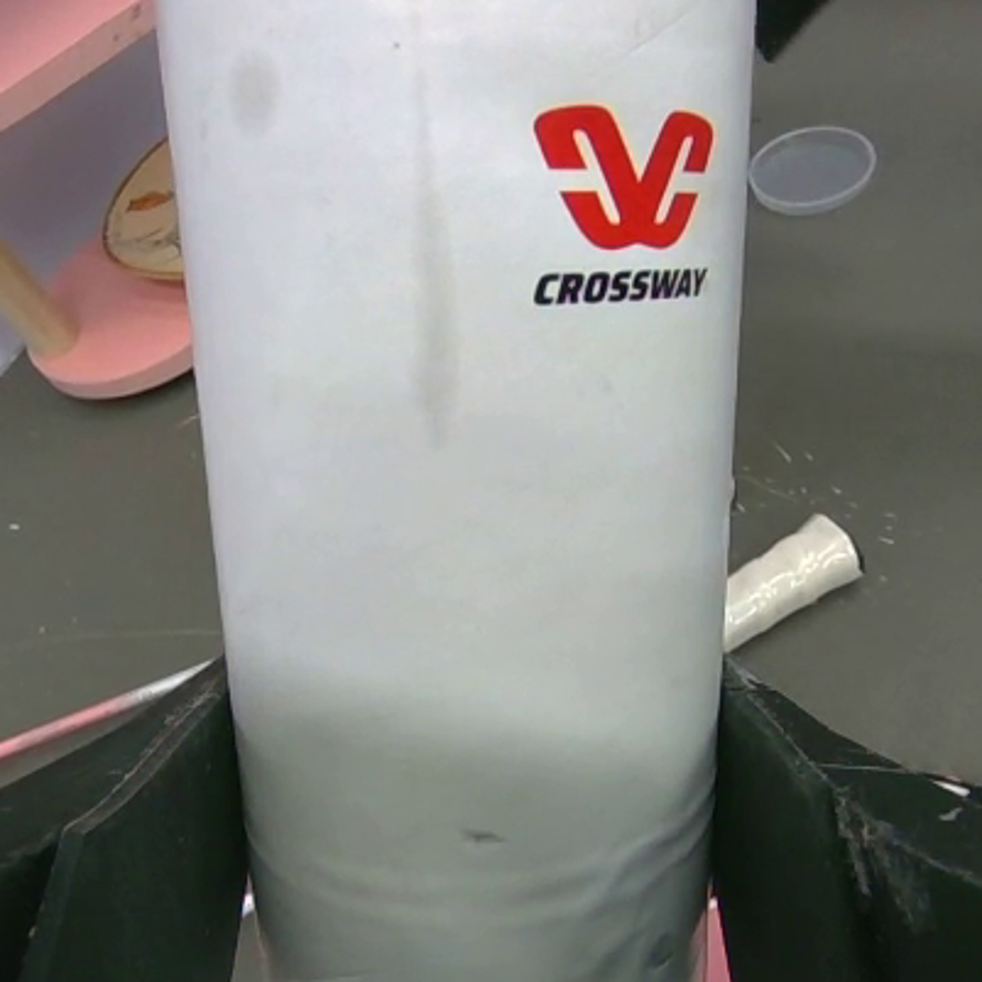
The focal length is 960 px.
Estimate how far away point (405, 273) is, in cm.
8.3
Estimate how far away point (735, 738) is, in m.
0.12
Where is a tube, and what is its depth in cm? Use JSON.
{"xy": [464, 456], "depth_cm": 8.7}
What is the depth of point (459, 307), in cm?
8.4
